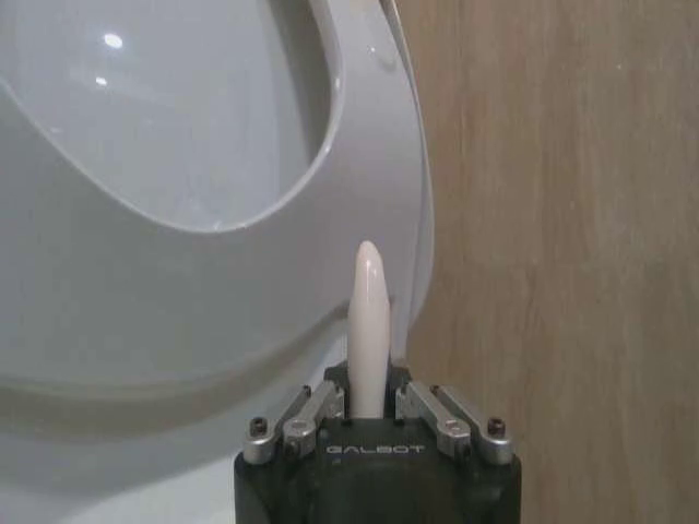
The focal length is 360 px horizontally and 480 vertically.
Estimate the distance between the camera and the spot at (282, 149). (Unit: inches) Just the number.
11.5

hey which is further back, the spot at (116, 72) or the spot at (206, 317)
spot at (116, 72)

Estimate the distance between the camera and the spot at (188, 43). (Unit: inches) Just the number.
10.4

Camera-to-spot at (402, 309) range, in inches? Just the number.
12.0

